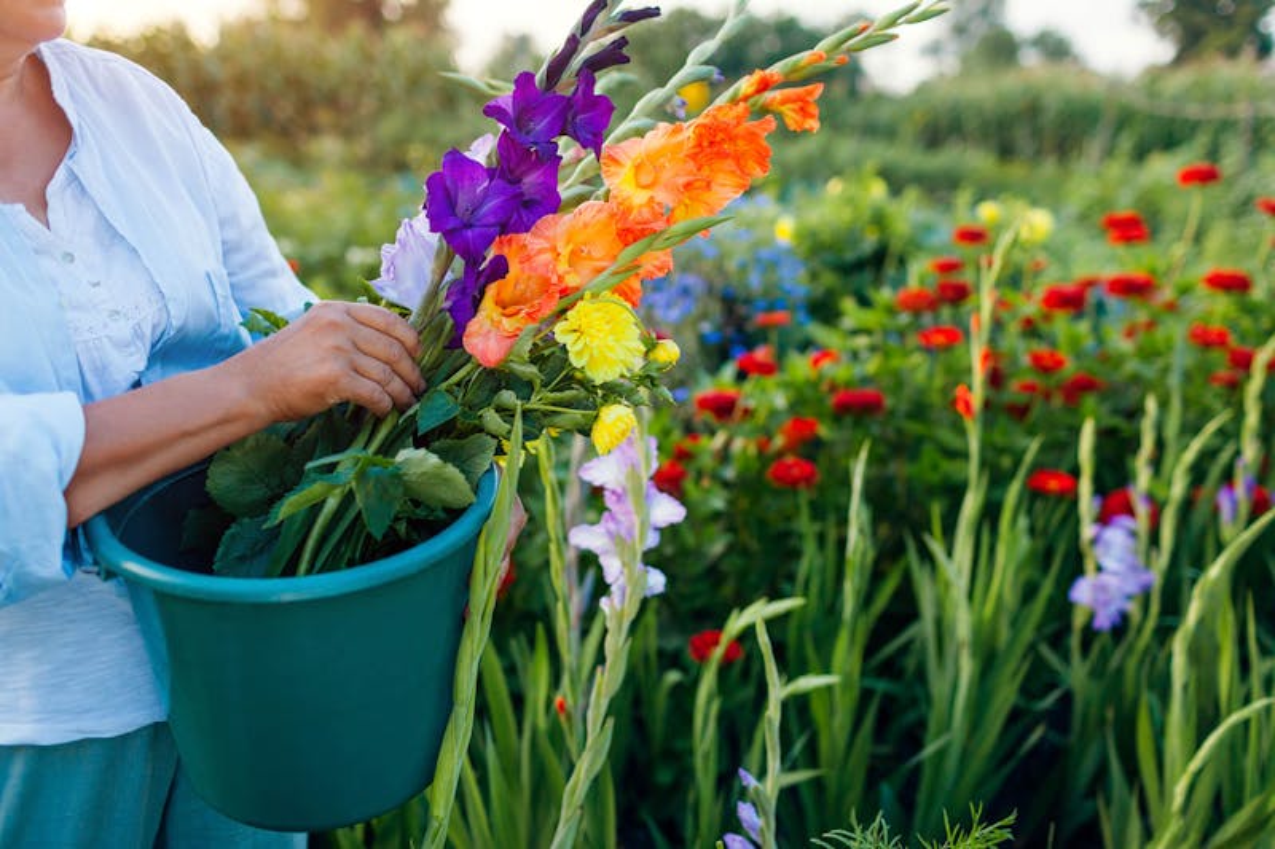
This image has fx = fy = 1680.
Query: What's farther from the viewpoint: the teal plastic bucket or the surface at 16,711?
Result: surface at 16,711
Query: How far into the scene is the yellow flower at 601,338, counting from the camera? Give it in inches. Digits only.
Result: 43.3
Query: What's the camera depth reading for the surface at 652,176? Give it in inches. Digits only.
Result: 43.8
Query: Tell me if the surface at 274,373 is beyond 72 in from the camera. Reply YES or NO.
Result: NO
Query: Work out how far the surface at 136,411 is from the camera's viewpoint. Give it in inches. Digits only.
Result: 45.2
